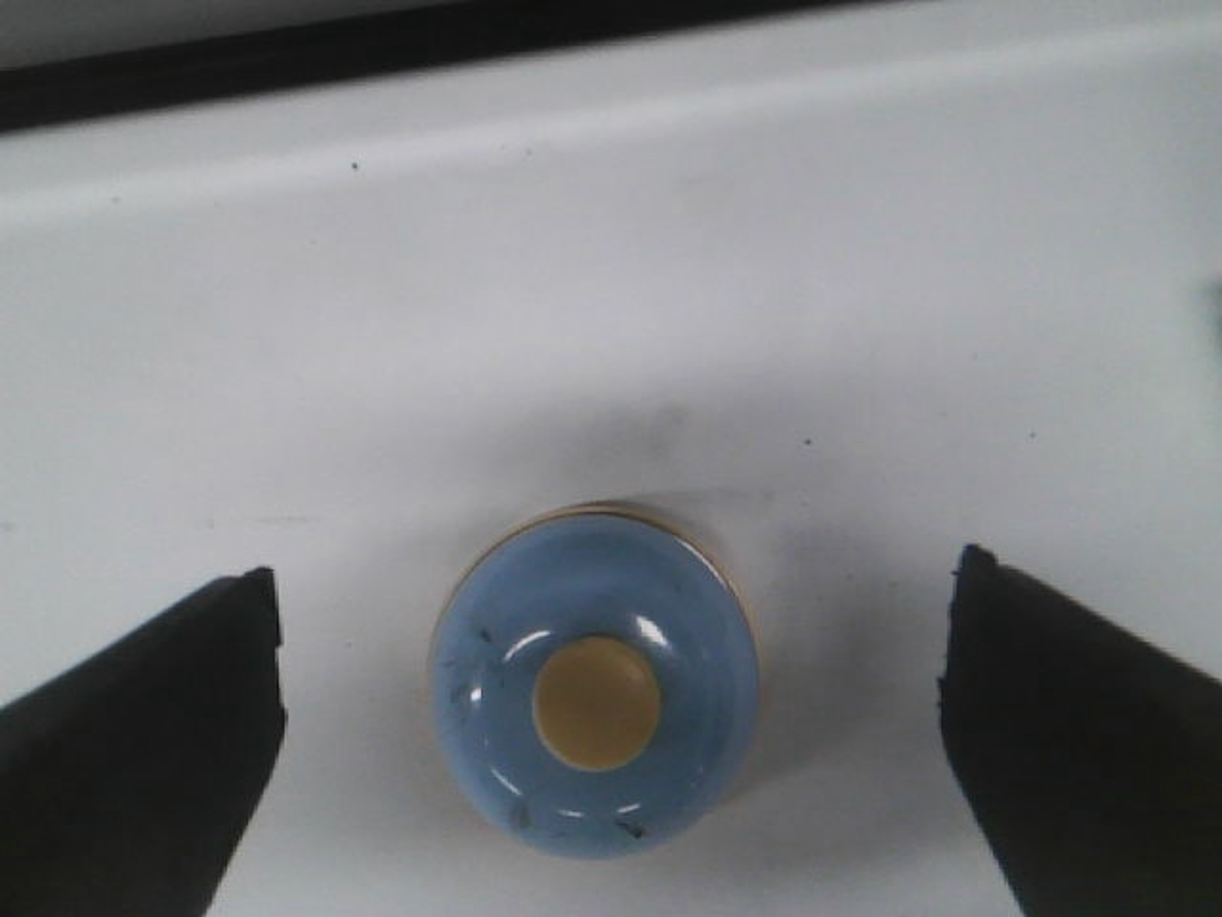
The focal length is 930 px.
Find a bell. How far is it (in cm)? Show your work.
Pixel: (596, 684)
Edges: (593, 507), (593, 856)
Apparent size = 856 - 507 = 349 px
Actual size ≈ 6.0 cm
Depth = focal length · actual size / apparent size = 930 · 6.0 / 349 = 16.0 cm
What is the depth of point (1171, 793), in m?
0.070
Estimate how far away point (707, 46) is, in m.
0.215
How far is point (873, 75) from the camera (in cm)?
21.5
